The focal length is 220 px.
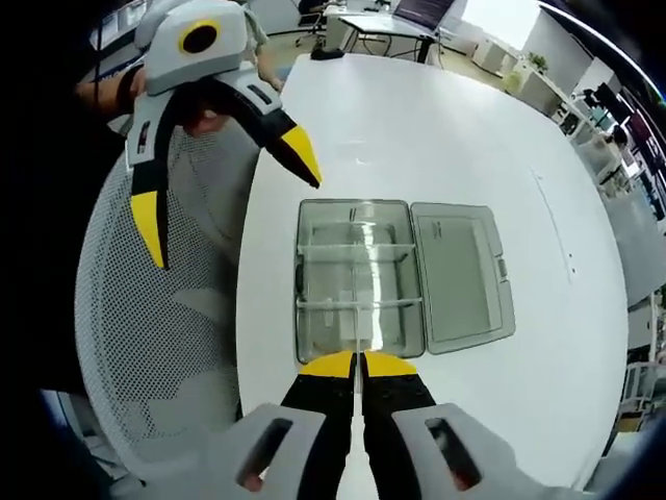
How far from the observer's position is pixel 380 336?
0.745ft

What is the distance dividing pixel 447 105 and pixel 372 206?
16.16 inches

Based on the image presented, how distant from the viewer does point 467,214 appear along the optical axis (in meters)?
0.244

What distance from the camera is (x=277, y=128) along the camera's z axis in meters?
0.134

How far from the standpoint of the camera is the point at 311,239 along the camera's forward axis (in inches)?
10.18

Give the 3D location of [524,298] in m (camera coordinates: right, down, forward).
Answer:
(0.271, 0.068, 0.255)

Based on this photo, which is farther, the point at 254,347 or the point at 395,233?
the point at 395,233

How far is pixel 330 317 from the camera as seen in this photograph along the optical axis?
0.755 feet

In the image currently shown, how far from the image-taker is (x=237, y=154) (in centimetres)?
27.0

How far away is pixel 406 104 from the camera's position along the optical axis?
0.381 meters

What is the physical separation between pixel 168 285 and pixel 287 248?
148mm

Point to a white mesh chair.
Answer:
(156, 334)

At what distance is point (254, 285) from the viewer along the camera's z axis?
0.234 meters

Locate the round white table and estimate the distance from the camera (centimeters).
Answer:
(416, 135), 34.3 centimeters

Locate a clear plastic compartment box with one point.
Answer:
(359, 277)

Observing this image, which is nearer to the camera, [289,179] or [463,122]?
[289,179]

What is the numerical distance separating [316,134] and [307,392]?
35.7 cm

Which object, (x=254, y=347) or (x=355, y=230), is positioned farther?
(x=355, y=230)

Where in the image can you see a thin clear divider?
(358, 331)

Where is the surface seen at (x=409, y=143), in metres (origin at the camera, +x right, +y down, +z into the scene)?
(0.102, -0.191, 0.333)

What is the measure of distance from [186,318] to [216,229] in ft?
0.390
